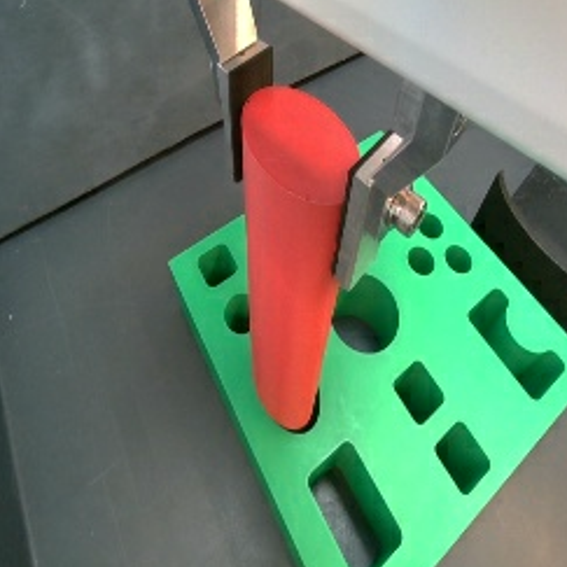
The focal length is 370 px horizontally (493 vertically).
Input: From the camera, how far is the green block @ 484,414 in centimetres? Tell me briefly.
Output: Its depth is about 24.5 cm.
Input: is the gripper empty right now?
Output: No, it's holding a red peg between its fingers.
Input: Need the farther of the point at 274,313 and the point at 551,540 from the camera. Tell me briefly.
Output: The point at 551,540 is further.
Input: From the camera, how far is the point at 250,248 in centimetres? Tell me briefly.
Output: Around 15.4 cm.
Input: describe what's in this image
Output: A two-finger metal gripper holds a tall red oval peg at a green board with variously shaped cutouts, on a dark grey surface.
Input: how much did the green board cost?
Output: Can't tell from the photo.
